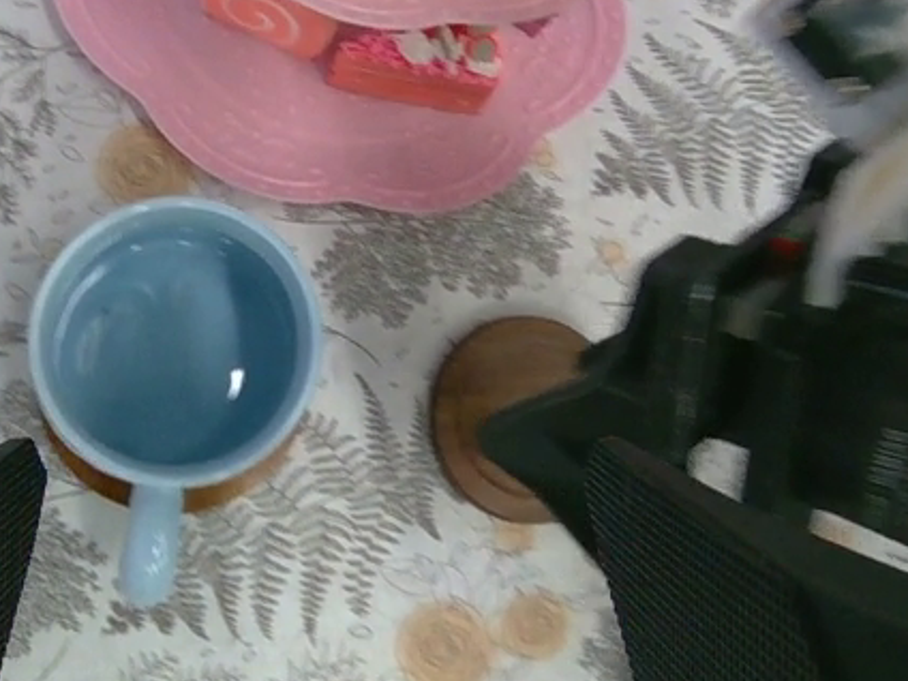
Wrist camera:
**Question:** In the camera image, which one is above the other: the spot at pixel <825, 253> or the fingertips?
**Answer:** the spot at pixel <825, 253>

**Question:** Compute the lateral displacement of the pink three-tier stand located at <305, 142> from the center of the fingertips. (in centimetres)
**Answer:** 1.0 centimeters left

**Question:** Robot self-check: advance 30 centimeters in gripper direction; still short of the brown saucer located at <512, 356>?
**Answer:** no

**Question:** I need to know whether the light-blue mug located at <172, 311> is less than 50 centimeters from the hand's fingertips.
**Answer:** yes

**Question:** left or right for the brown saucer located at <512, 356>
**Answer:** right

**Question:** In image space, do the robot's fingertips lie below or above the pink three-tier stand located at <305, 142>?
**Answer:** below

